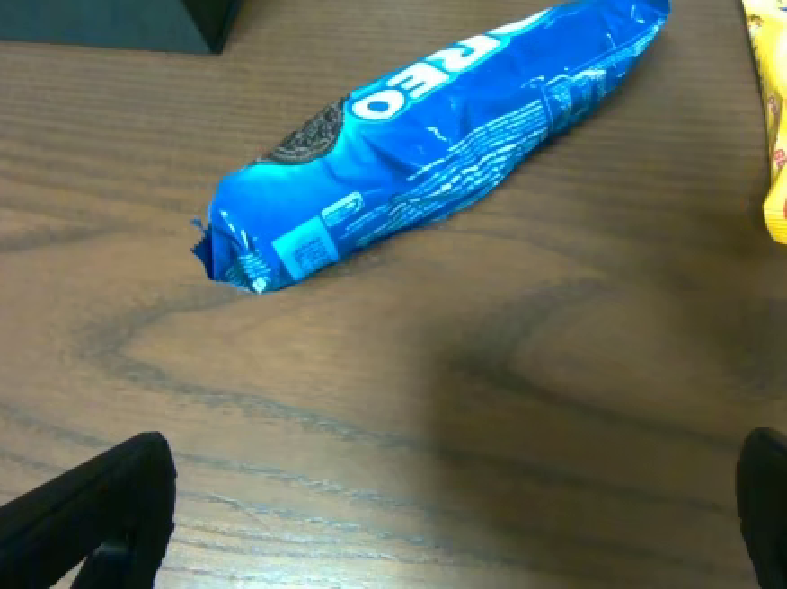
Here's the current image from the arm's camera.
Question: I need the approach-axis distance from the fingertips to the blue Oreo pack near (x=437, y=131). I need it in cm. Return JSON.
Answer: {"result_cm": 12.3}

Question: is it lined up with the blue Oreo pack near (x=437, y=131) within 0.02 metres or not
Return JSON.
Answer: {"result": false}

